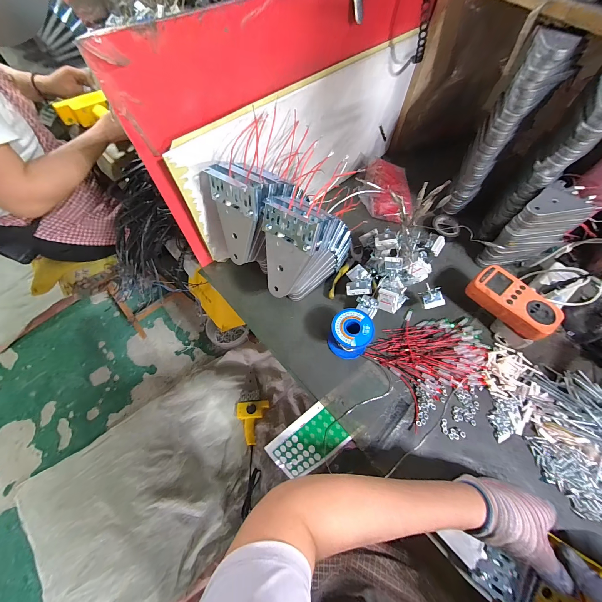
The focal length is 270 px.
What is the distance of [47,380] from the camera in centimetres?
116.6

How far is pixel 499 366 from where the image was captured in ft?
1.422

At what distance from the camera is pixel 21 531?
904 mm

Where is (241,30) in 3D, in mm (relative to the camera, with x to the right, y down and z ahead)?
(-67, -305, 301)

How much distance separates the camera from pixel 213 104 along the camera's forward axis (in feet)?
1.073

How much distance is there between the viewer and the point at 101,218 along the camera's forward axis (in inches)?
29.58

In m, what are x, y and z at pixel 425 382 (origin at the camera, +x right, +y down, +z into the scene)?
(0.196, 0.128, 0.420)

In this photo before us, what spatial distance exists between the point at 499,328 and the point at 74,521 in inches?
55.09

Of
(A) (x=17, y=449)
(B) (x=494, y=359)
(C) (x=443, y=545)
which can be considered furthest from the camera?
(A) (x=17, y=449)

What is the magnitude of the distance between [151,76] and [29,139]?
54.9 centimetres

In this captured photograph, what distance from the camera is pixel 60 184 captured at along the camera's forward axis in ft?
1.840

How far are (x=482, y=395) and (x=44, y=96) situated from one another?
123.7 cm

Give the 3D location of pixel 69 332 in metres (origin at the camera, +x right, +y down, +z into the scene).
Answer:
(-1.103, 0.151, 1.269)

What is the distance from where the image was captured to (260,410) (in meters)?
1.091

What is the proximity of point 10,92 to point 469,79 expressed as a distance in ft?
3.210

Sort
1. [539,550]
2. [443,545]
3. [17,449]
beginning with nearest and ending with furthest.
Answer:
1. [539,550]
2. [443,545]
3. [17,449]

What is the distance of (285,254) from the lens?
0.353 meters

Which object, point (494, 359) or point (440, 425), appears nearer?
point (440, 425)

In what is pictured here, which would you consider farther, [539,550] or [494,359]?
[494,359]

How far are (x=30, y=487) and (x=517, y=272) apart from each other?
164.5 centimetres

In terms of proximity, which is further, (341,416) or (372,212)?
(372,212)

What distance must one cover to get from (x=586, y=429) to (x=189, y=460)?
3.723 ft

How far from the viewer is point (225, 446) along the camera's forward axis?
105.1 cm
